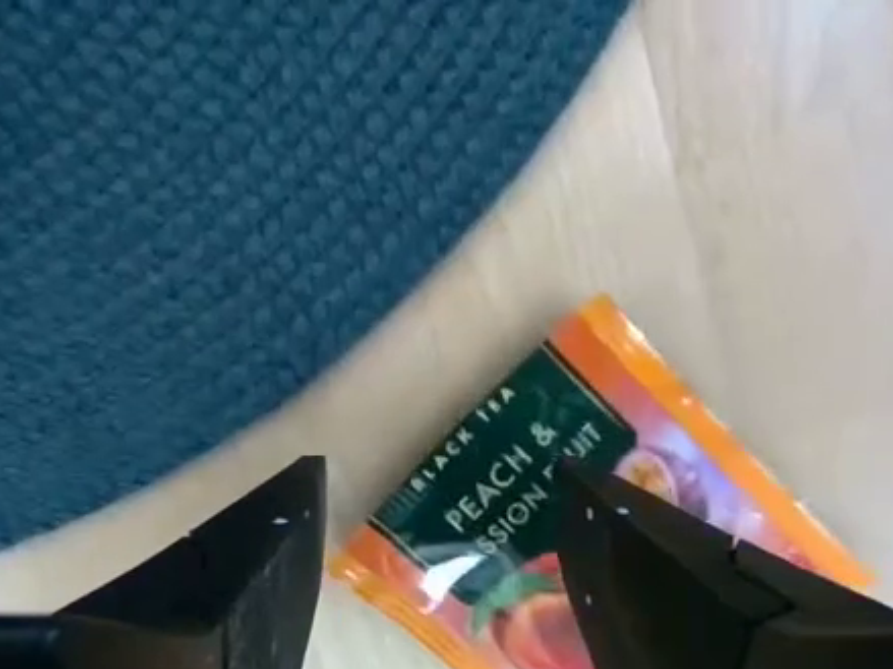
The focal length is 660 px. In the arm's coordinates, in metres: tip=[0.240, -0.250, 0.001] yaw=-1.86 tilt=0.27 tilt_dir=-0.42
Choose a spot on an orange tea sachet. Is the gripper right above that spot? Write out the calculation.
Orange tea sachet: pixel (513, 482)
Spot straight below the gripper: (442, 481)
Gap right in the picture ~ 0.012 m
Gap up in the picture ~ -0.001 m
Picture right, in the arm's axes = (cos(yaw), sin(yaw)) = (cos(-1.86), sin(-1.86)) = (-0.285, -0.958)
Picture up, in the arm's axes = (-sin(yaw), cos(yaw)) = (0.958, -0.285)
Move = gap right * picture right + gap up * picture up = 0.012 * (-0.285, -0.958) + (-0.001) * (0.958, -0.285) = (-0.004, -0.011) m
Goal = tip + move = (0.240, -0.250) + (-0.004, -0.011) = (0.236, -0.261) m
Length of the move = sqrt((-0.004)**2 + (-0.011)**2) = 0.012 m
Lined up (within 0.02 m)? 0.012 < 0.02, so yes
